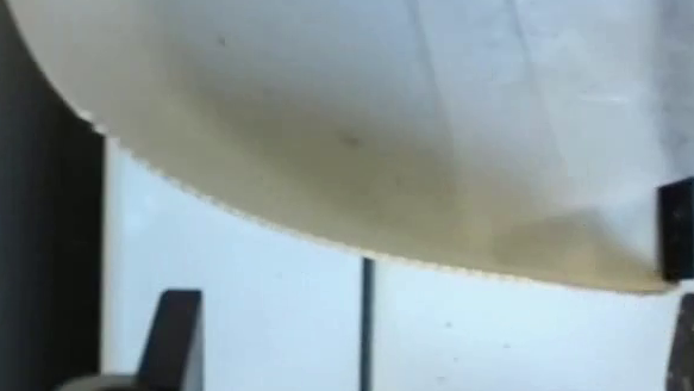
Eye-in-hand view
what is distance of the white dustpan @ 264,57 to the camera
1: 0.273 meters
2: 0.489 meters
3: 0.152 meters
Answer: 1
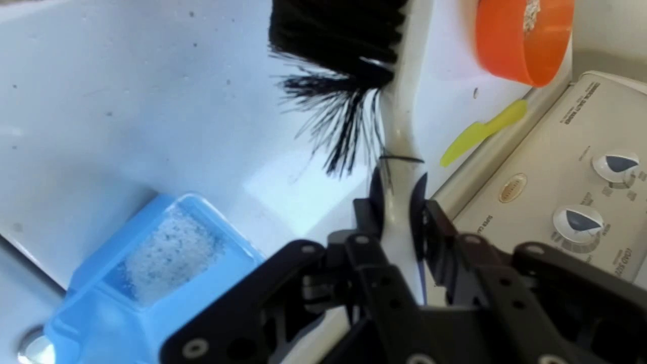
what is distance of the orange cup @ 500,46 to the camera
1: 0.184 meters
2: 0.321 meters
Answer: 2
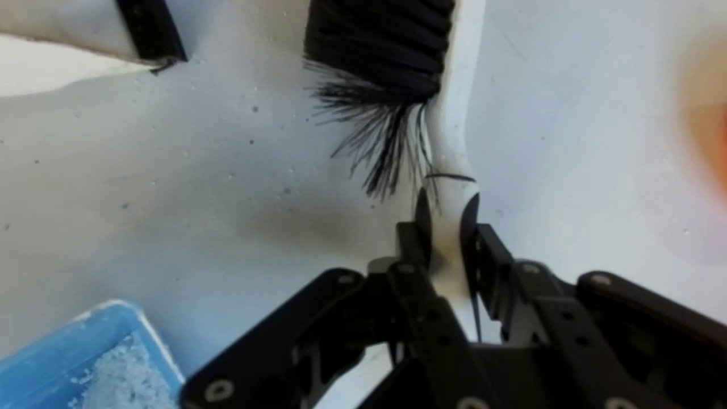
what is distance of the scoop @ 49,357 to the camera
1: 0.255 meters
2: 0.182 meters
3: 0.129 meters
Answer: 3
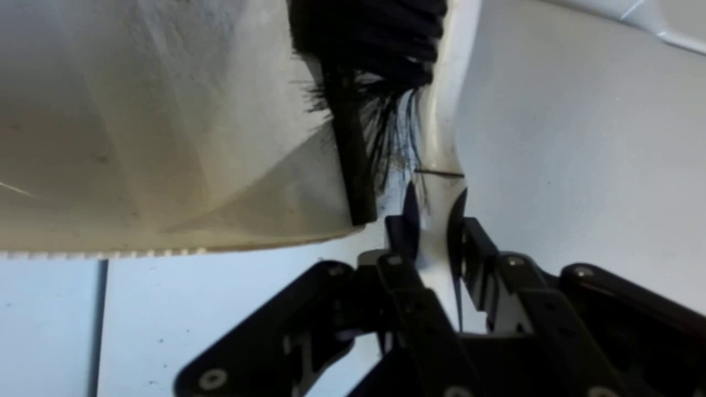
what is distance of point 489,290 to the camera
1: 0.123 meters
2: 0.064 meters
3: 0.033 meters
4: 0.017 meters
Answer: 1
